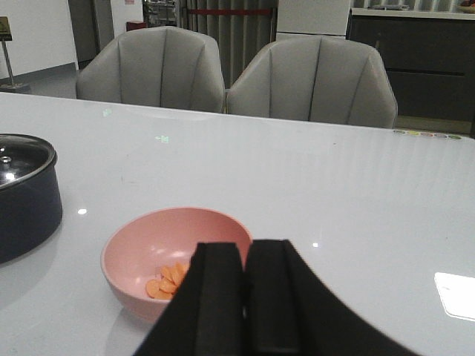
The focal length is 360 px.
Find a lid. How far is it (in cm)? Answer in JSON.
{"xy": [25, 155], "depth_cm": 49.4}
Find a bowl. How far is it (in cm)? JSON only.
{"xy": [162, 237], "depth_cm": 40.2}
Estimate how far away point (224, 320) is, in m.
0.080
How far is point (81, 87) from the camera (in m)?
1.154
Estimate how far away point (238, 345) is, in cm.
7.4
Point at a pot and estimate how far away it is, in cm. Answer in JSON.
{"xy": [30, 199], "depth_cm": 38.6}
